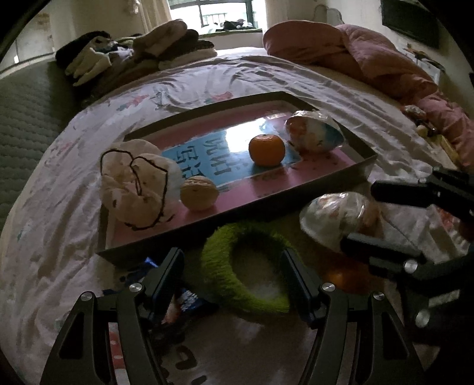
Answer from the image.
**Question:** If the photo were read like a map with north at the top, which of the tangerine at x=267, y=150 or the green fuzzy hairband would be further south?
**Answer:** the green fuzzy hairband

**Question:** Counting pixel rows from the top of the image, which of the green fuzzy hairband or the tangerine at x=267, y=150 has the higher row index?
**Answer:** the green fuzzy hairband

